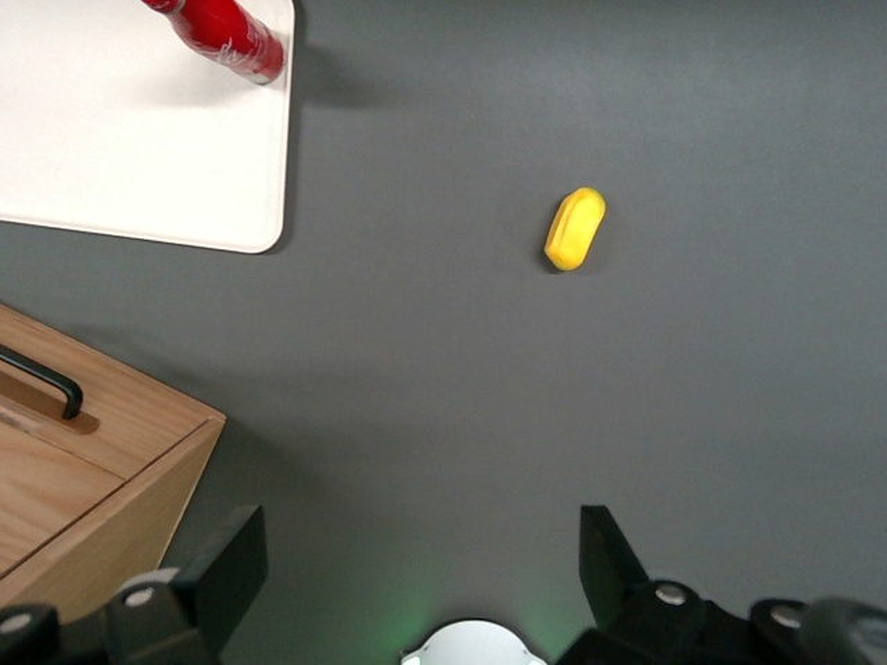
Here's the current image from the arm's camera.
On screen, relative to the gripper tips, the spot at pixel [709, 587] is lower.
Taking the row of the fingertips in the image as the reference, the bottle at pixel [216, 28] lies above it.
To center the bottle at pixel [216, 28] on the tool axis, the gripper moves 173 mm to the left and 255 mm up.
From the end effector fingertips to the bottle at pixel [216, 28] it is 423 mm.
